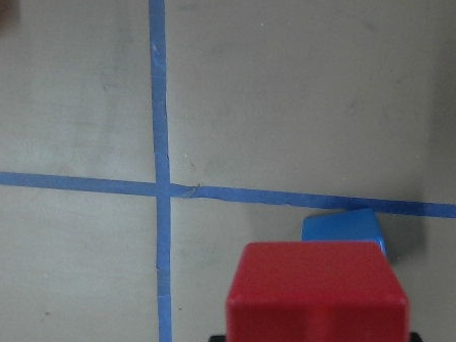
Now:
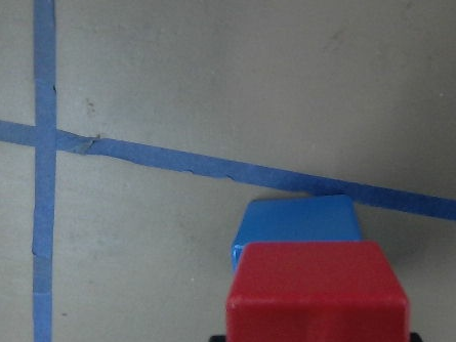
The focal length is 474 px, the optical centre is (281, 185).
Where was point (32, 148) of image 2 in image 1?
[154, 198]
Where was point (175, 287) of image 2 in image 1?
hidden
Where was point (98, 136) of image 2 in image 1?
[199, 185]
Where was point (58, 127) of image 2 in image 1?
[171, 182]
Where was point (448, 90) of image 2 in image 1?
[431, 132]
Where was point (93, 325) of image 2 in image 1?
[201, 315]
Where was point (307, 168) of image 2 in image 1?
[341, 192]
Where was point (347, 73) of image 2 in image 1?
[362, 127]
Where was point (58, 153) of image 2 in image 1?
[172, 198]
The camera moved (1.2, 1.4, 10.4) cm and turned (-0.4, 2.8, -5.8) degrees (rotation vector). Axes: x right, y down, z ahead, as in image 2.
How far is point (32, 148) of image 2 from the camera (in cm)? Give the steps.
Same point in image 1: (154, 198)
Lens distortion: small
Without the rotation = (154, 198) rotated by (0.4, -2.8, 5.8) degrees = (128, 181)
Disparity in x = 128 − 32 = 96 px
Pixels from centre = 128 − 281 = -153 px
Depth = (focal length × move right − pixels from centre × move ahead) / disparity = (474 × 1.2 − (-153) × 10.4) / 96 = (568.8 − (-1591.2)) / 96 = 2160 / 96 = 22.5 cm
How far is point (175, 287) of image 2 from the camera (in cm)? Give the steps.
Same point in image 1: hidden, so can't triangulate
Depth by eye ≈ 24.2 cm
